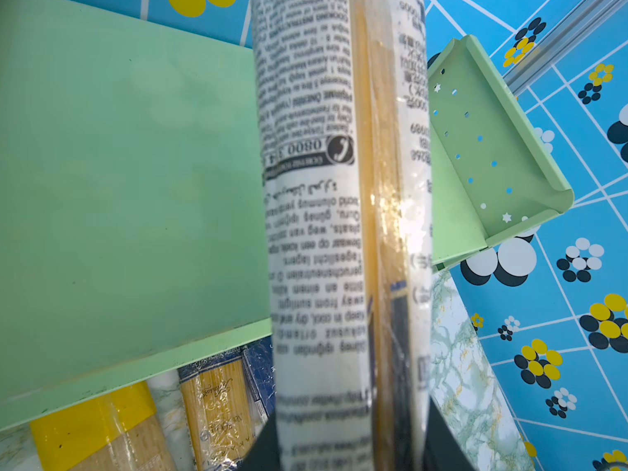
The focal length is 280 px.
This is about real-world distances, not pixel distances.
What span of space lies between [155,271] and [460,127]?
0.30 metres

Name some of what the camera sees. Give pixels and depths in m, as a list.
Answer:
- small pale-green two-tier shelf [90, 182]: 0.144 m

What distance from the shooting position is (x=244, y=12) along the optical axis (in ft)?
1.00

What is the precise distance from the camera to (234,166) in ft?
0.58

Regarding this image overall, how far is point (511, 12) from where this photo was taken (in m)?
0.36

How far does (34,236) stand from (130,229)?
3.0 cm

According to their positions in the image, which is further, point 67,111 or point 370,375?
point 67,111

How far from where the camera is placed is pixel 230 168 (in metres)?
0.18

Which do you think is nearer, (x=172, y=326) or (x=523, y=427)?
(x=172, y=326)

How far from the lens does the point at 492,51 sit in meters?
0.43

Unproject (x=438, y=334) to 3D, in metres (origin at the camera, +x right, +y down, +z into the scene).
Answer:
(0.256, 0.186, 0.541)

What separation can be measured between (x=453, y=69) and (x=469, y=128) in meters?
0.07

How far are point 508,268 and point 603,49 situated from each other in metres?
0.40

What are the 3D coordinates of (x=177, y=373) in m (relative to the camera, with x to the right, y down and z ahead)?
(-0.147, 0.142, 0.345)

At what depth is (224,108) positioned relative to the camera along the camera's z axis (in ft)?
0.63

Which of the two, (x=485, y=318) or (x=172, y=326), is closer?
(x=172, y=326)

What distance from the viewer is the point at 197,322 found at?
0.455 feet

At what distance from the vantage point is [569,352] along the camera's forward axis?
0.48 meters
